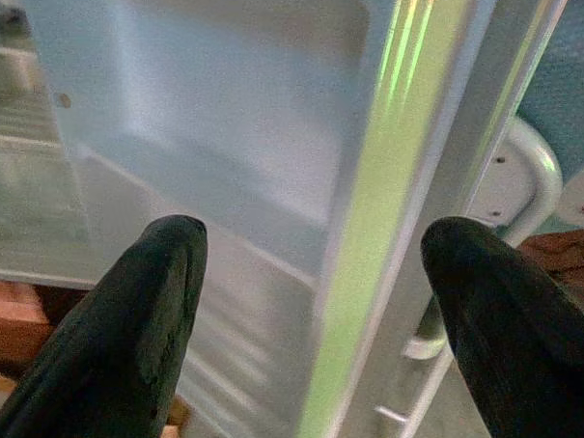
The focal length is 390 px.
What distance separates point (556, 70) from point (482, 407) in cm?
32.4

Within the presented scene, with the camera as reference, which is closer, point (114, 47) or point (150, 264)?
point (150, 264)

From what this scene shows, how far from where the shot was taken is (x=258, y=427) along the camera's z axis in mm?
447

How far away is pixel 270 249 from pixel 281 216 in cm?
2.9

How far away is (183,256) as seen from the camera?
0.272 ft

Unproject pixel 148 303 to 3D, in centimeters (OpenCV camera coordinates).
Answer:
(-2.4, 1.4, 6.5)

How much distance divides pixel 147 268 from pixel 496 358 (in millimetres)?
65

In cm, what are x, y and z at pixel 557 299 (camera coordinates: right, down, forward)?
(4.5, 1.4, 6.7)

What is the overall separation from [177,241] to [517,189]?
373mm

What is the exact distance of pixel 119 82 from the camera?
39.3 cm

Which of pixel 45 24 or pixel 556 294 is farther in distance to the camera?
pixel 45 24

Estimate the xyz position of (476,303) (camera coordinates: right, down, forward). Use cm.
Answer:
(3.6, 1.6, 7.7)

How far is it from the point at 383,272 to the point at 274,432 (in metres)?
0.289

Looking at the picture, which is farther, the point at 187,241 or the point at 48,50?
the point at 48,50

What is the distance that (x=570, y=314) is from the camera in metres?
0.064

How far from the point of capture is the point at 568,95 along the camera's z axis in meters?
0.311

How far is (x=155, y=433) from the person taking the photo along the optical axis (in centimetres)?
6.9

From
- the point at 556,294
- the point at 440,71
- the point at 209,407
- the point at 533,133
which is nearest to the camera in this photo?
the point at 556,294

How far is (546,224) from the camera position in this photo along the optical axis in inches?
15.43

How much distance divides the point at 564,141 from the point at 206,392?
1.573 ft

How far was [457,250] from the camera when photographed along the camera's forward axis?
86mm

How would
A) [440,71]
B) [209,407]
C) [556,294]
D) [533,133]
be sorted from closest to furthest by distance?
1. [556,294]
2. [440,71]
3. [533,133]
4. [209,407]

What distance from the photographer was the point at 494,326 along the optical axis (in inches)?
2.81
